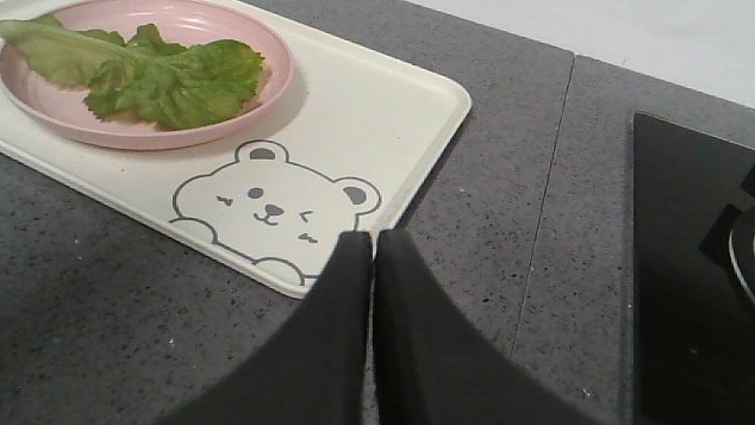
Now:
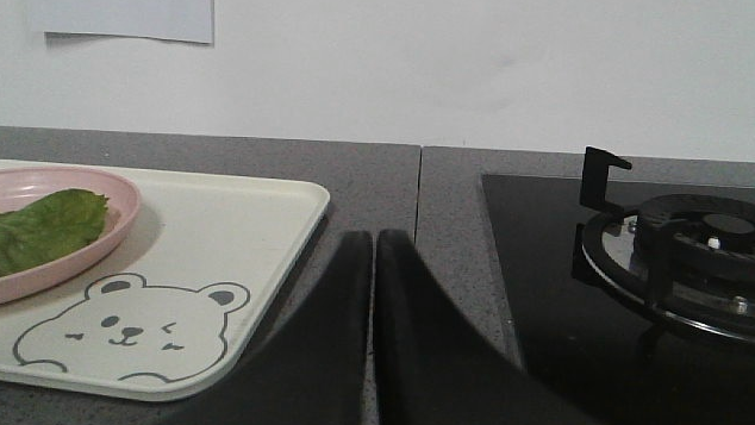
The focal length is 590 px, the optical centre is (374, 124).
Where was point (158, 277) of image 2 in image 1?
[300, 155]
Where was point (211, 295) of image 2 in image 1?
[345, 190]
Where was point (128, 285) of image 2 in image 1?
[272, 155]
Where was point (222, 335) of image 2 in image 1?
hidden
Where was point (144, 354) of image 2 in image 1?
[282, 238]
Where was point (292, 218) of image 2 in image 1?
[429, 117]
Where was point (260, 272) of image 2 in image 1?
[392, 175]
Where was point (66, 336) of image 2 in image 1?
[217, 198]
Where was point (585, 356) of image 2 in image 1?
[701, 375]
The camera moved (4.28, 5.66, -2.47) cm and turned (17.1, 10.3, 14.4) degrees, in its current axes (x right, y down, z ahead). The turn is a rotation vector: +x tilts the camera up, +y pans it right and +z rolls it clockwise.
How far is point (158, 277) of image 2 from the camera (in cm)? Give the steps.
Match in image 1: (300, 155)
Lens distortion: small
With the camera's turn undone = (300, 155) rotated by (-17.1, -10.3, -14.4) degrees = (215, 378)
Parallax in y = 378 − 277 = 101 px
Pixels from centre = 378 − 124 = 254 px
Depth = (focal length × move down − pixels from centre × move ahead) ÷ parallax = (590 × 5.66 − 254 × (-2.47)) ÷ 101 = (3339.4 − (-627.38)) ÷ 101 = 3966.78 ÷ 101 = 39.3 cm
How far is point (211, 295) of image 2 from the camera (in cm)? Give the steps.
Match in image 1: (345, 190)
Lens distortion: small
With the camera's turn undone = (345, 190) rotated by (-17.1, -10.3, -14.4) degrees = (273, 403)
Parallax in y = 403 − 295 = 108 px
Pixels from centre = 403 − 124 = 279 px
Depth = (focal length × move down − pixels from centre × move ahead) ÷ parallax = (590 × 5.66 − 279 × (-2.47)) ÷ 108 = (3339.4 − (-689.13)) ÷ 108 = 4028.53 ÷ 108 = 37.3 cm
